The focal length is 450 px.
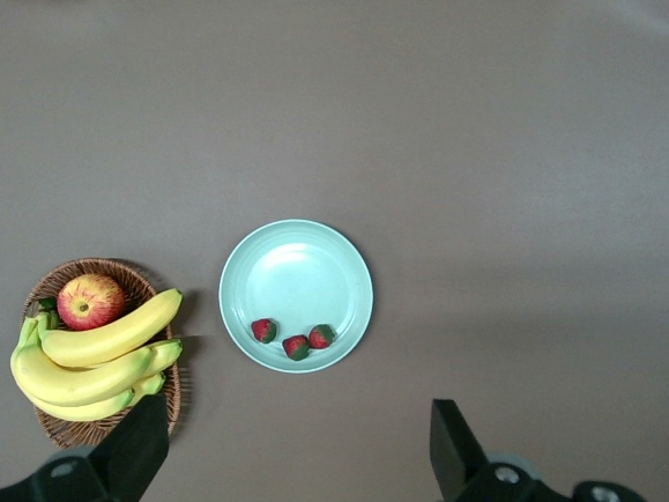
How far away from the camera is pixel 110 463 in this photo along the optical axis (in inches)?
4.42

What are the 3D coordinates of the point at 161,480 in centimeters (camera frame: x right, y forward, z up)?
(-24.2, 61.5, -32.1)

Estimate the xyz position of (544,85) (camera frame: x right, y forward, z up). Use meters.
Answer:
(0.270, 0.576, 0.213)

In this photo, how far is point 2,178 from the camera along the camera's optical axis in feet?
2.00

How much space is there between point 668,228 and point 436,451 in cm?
59.4

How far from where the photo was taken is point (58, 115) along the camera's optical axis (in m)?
0.60

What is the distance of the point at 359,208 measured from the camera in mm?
591

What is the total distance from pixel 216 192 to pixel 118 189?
0.14 m

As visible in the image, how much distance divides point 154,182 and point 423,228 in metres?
0.36

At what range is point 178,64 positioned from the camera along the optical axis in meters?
0.59

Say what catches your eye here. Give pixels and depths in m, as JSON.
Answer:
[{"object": "red-yellow apple", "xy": [90, 302], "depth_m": 0.540}, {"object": "pale green plate", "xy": [297, 280], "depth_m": 0.593}, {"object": "wicker basket", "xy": [176, 391], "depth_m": 0.582}]

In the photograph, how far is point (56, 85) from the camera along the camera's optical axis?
60.1 centimetres

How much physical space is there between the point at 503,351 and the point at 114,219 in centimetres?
55.0

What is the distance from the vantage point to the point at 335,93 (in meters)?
0.59

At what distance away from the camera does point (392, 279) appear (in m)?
0.59
